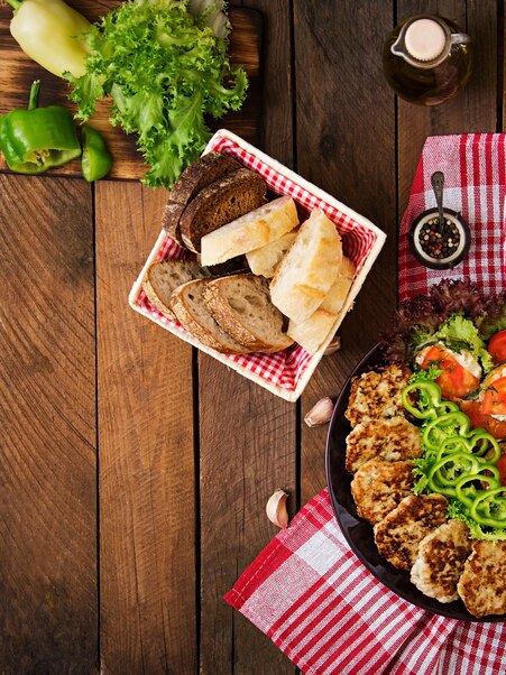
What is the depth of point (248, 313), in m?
1.069
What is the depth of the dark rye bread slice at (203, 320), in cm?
106.8
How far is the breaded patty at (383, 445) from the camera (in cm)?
109.1
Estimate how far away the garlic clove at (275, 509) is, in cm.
119.3
